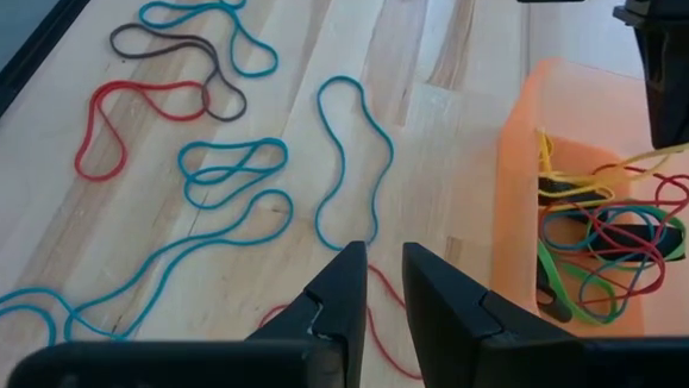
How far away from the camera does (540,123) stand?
0.767 ft

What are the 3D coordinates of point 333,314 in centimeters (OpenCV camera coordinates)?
(-0.2, 2.0, 6.5)

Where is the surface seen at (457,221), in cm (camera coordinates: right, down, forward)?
(8.0, 2.0, 27.2)

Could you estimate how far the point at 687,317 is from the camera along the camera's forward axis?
230 mm

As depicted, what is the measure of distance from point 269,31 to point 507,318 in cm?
31.9

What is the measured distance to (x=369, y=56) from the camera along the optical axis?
32.7 centimetres

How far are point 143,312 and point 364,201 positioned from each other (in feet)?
0.50

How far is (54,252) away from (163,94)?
0.13 m

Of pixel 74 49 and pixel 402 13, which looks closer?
pixel 74 49

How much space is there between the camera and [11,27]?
0.30 meters

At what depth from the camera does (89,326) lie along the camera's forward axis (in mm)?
222

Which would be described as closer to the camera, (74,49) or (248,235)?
(248,235)

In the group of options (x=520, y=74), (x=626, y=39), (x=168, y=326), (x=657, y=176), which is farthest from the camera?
(x=626, y=39)

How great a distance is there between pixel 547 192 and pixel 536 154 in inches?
2.19

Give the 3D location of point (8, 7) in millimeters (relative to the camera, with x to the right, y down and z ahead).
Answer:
(-261, -145, 310)

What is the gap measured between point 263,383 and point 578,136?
1.127ft

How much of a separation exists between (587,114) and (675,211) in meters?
0.09

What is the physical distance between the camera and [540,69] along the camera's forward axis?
255 mm

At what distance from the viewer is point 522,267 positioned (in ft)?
0.68

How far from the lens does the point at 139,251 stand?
9.54 inches

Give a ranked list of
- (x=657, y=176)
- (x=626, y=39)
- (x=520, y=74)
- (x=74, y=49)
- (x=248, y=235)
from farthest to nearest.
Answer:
(x=626, y=39) > (x=520, y=74) > (x=74, y=49) > (x=657, y=176) > (x=248, y=235)

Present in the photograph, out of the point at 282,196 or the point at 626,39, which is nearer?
the point at 282,196

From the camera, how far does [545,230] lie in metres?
0.27
